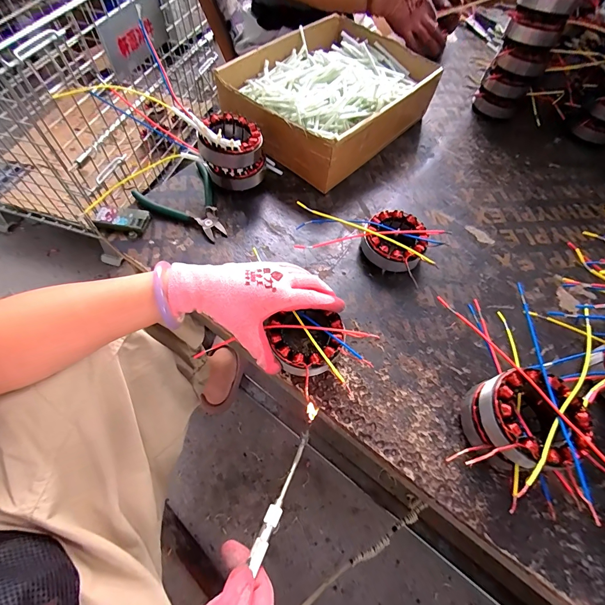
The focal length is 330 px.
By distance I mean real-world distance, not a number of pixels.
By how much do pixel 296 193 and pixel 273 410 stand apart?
47.4 cm

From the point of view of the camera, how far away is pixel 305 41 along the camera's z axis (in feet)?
1.90

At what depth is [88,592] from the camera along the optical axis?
1.036ft

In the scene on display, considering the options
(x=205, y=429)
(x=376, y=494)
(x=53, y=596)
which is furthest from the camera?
(x=205, y=429)

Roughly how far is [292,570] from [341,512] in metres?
0.16

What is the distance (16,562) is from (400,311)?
45.1cm

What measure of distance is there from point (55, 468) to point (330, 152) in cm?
48.2

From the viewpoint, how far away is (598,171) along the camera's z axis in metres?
0.60

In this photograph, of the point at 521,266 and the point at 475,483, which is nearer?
the point at 475,483

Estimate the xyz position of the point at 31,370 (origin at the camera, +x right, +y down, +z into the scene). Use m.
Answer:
(-0.252, 0.063, 0.306)

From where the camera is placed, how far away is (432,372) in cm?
38.7

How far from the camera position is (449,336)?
412 millimetres

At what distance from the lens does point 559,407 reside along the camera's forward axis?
0.979 feet

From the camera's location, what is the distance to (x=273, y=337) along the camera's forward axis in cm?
35.8

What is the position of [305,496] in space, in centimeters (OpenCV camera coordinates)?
(0.8, 47.5, 80.5)

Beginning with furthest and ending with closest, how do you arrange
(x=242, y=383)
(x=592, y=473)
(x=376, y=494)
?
(x=242, y=383)
(x=376, y=494)
(x=592, y=473)

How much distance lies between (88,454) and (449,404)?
395 mm

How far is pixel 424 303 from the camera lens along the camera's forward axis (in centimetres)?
43.2

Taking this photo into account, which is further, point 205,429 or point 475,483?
point 205,429

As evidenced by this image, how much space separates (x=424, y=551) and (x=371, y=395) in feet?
2.05

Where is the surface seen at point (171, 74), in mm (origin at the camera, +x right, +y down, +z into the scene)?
(-428, -744, 1073)

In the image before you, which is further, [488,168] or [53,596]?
[488,168]

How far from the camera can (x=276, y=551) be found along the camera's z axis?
74.6 centimetres
